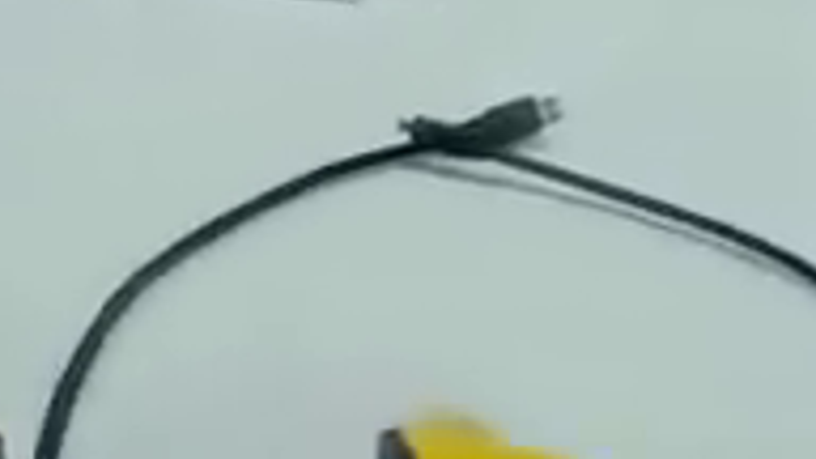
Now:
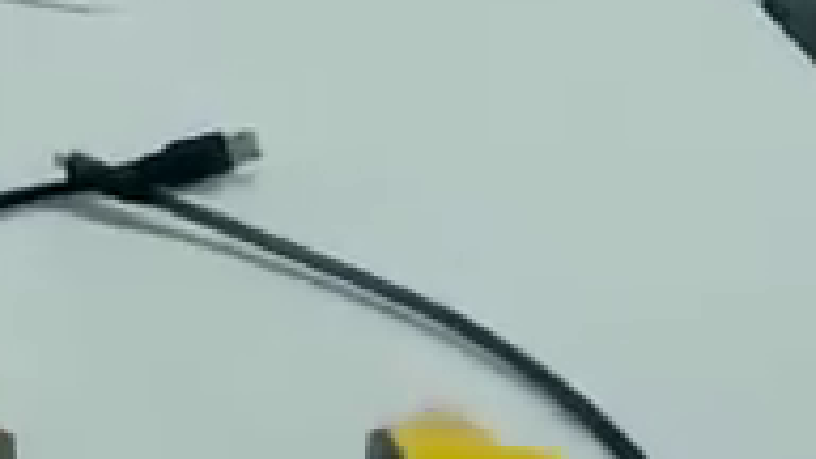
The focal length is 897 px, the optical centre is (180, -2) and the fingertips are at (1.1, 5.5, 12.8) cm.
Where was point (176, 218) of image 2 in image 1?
[513, 171]
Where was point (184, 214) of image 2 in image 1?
[521, 167]
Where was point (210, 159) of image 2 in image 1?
[523, 122]
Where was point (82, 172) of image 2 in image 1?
[424, 133]
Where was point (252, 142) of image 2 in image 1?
[554, 106]
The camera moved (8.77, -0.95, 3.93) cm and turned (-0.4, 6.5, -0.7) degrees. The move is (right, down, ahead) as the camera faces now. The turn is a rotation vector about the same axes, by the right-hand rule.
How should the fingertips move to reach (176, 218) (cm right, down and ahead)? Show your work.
Same point in image 1: (513, 171)
Lens distortion: too large to triangulate
Depth by eye: about 30.7 cm
Right of the camera: about -0.1 cm
Down from the camera: about 7.7 cm
Offset = (right, down, depth) - fingertips = (-0.1, 7.7, 30.7) - (1.1, 5.5, 12.8) = (-1.2, 2.2, 17.9) cm
Is that point where the fingertips would close? no
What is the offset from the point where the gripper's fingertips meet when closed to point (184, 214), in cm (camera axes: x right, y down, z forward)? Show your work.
Same point in image 1: (521, 167)
Lens distortion: too large to triangulate
Depth by eye: about 29.6 cm
Right of the camera: about 0.2 cm
Down from the camera: about 7.3 cm
Offset = (right, down, depth) - fingertips = (0.2, 7.3, 29.6) - (1.1, 5.5, 12.8) = (-0.9, 1.8, 16.8) cm
Is that point where the fingertips would close? no
